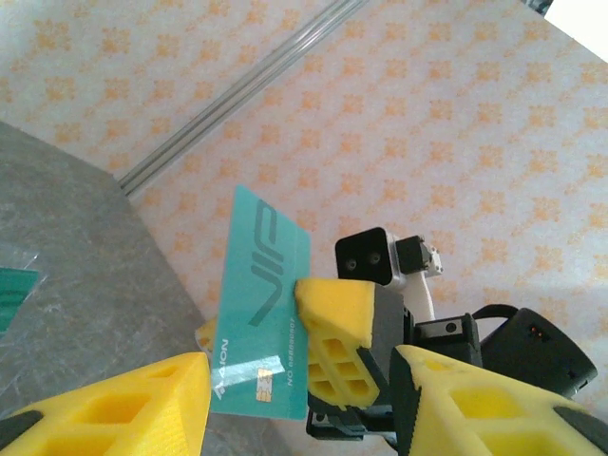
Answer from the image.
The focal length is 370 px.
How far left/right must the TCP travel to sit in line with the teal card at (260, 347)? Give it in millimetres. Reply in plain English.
Something like 16 millimetres to the left.

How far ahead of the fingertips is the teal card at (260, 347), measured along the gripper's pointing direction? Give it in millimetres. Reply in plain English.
It's 35 millimetres.

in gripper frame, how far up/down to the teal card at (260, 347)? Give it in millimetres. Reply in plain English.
Go 27 millimetres down.

